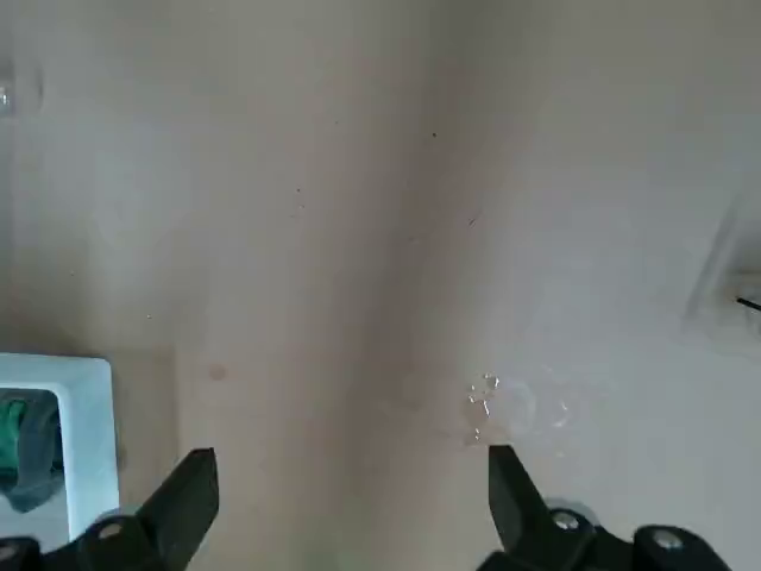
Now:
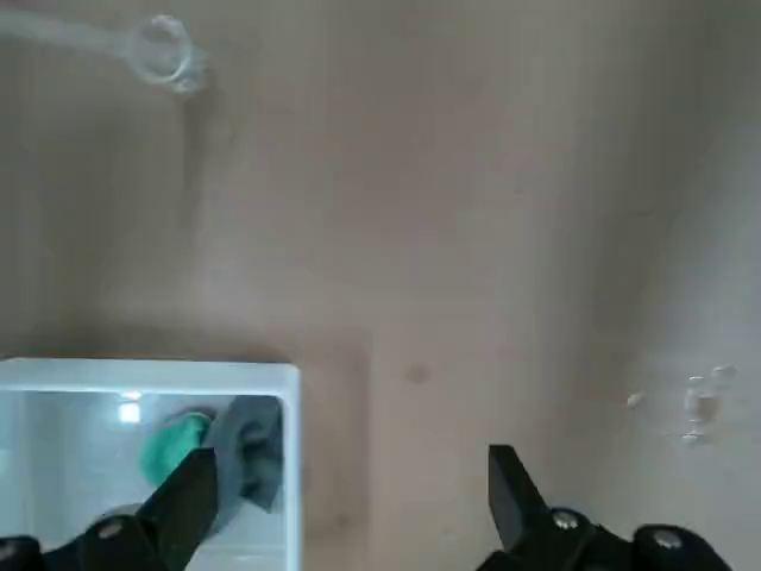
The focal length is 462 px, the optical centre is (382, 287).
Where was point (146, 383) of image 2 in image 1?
out of view
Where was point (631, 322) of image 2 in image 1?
[405, 335]
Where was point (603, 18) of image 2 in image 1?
[362, 64]
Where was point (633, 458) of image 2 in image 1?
[413, 453]
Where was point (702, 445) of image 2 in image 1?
[475, 445]
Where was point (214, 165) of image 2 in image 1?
[22, 184]
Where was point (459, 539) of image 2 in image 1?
[263, 515]
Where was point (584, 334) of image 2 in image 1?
[362, 344]
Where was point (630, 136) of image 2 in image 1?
[394, 170]
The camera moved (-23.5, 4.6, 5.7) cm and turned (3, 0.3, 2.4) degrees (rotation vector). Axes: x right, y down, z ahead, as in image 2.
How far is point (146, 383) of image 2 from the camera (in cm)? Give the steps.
In image 1: out of view, so can't triangulate
Depth ≈ 38.7 cm
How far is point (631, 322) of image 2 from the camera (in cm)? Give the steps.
In image 1: (405, 335)
Lens distortion: small
Without the rotation = (405, 335) rotated by (-3, -0.3, -2.4) degrees = (405, 359)
Shift in x = 405 - 631 = -226 px
Pixels from centre = 405 - 382 = 23 px
Depth = (focal length * move right - pixels from centre * move ahead) / shift = (462 * (-23.5) - 23 * 5.7) / (-226) = (-10857 - 131.1) / (-226) = -10988.1 / (-226) = 48.6 cm
